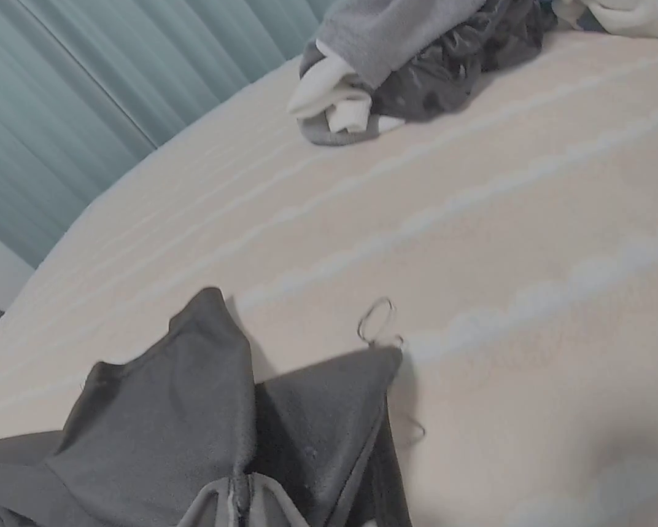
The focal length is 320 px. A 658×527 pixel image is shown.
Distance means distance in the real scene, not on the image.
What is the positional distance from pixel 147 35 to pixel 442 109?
5.002ft

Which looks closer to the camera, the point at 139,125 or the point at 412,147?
the point at 412,147

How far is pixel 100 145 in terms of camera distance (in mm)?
1400

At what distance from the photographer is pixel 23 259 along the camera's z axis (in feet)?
5.678

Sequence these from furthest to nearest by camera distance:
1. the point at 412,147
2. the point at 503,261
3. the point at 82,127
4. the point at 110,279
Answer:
the point at 82,127 → the point at 110,279 → the point at 412,147 → the point at 503,261

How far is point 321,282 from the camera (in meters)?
0.187

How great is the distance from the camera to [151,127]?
1409mm

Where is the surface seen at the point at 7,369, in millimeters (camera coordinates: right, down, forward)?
(-588, 182, 369)

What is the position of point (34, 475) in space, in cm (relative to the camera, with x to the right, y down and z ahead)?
(-20.9, 15.4, 13.2)

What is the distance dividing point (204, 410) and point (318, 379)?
0.060 metres

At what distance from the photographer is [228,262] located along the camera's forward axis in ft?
0.813

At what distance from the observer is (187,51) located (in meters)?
1.229

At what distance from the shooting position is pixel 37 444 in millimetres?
162

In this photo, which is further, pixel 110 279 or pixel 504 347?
pixel 110 279

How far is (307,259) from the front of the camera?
0.208m

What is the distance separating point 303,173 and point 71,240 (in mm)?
1042

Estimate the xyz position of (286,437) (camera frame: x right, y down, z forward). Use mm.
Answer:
(-13, 65, 108)

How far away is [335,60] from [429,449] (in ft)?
0.941

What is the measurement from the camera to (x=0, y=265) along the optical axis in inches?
60.62

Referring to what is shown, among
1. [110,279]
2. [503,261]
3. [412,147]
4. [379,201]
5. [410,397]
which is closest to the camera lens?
[410,397]

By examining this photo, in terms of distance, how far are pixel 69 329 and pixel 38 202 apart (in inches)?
77.98

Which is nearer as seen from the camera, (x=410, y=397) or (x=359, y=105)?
(x=410, y=397)

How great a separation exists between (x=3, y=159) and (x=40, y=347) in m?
1.930
